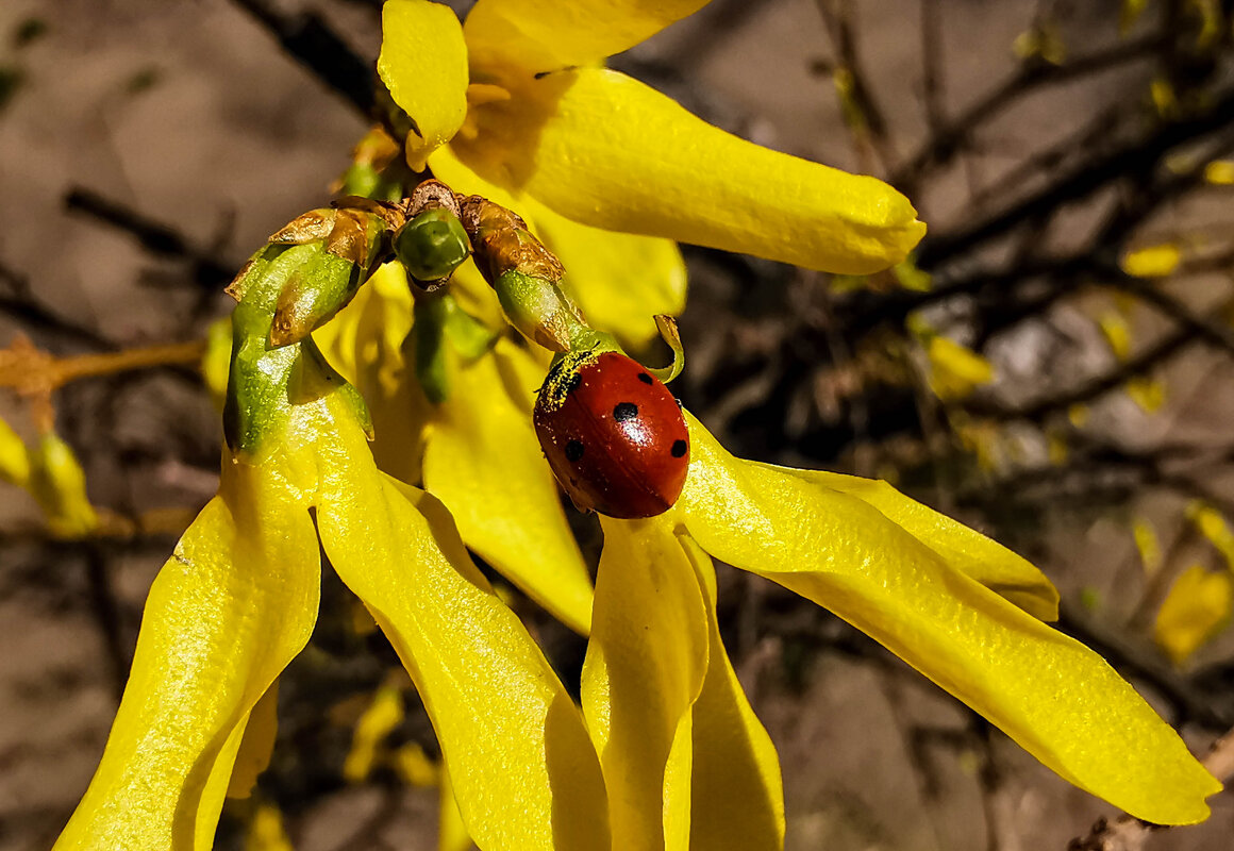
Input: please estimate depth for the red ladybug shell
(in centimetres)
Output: 4.4
